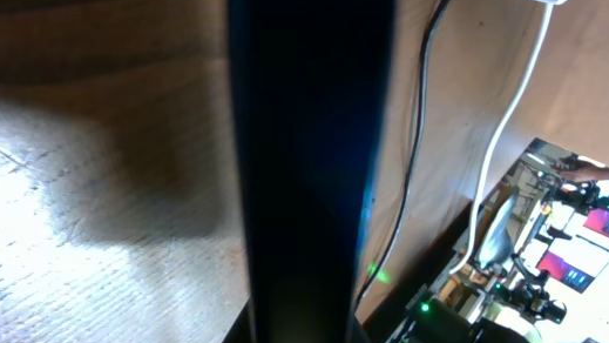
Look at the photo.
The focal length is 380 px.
is the camera less than 32 mm away from the spot at pixel (250, 329)
Reply YES or NO.
NO.
what depth is the spot at pixel (496, 49) at
In mm, please. A rough figure will do.
331
Please compare the spot at pixel (90, 228) and the spot at pixel (597, 255) and say which is nearer to the camera.
spot at pixel (90, 228)
Need to know how much deeper the spot at pixel (468, 162) is than the spot at pixel (410, 207). In mm, please. A rough figure will do.
93
I'd like to know the distance between the spot at pixel (410, 207) and the spot at pixel (250, 329). In mm, please. A rough figure will do.
312
Please report the distance between the lens and the spot at pixel (59, 94). In mm, please. A rough figure will do.
91
